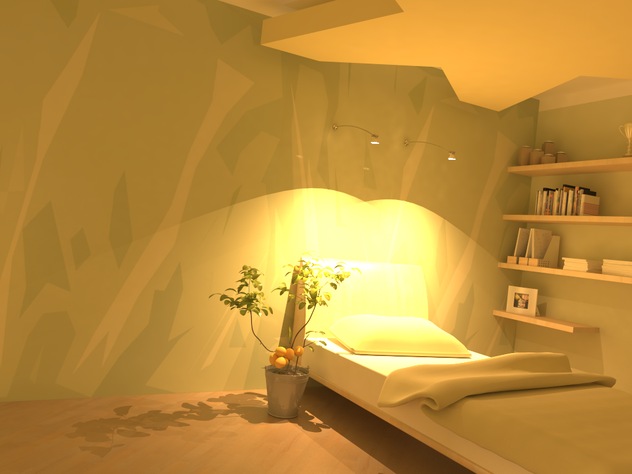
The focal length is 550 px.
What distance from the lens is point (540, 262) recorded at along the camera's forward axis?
14.0 feet

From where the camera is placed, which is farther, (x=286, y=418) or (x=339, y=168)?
(x=339, y=168)

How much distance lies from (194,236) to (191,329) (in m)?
0.57

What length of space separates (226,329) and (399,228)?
1475mm

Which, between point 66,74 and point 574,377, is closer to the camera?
point 574,377

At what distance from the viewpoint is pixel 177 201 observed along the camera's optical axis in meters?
3.27

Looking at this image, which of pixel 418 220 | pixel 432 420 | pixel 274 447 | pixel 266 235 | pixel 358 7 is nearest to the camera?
pixel 432 420

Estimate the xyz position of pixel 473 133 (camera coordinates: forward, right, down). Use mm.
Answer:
(4369, 1254, -830)

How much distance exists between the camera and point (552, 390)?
2.58 meters

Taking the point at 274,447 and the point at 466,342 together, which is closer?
the point at 274,447

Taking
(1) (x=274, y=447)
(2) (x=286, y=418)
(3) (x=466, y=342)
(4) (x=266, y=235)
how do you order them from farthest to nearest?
(3) (x=466, y=342), (4) (x=266, y=235), (2) (x=286, y=418), (1) (x=274, y=447)

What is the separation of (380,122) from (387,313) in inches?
53.6

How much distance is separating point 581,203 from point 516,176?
2.37ft

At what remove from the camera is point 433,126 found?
417cm

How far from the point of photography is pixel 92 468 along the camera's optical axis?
222cm

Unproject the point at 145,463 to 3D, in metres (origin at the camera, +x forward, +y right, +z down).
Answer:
(2.32, -0.72, 0.96)

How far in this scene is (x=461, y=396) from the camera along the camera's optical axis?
7.36 feet

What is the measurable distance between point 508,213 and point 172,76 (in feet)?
9.61

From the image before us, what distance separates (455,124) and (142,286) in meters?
2.64

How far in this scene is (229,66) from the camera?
338 cm

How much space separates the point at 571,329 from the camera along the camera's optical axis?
3930mm

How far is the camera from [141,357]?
3.21 m

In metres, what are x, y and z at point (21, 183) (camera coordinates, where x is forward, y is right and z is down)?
(2.87, -1.54, -0.28)
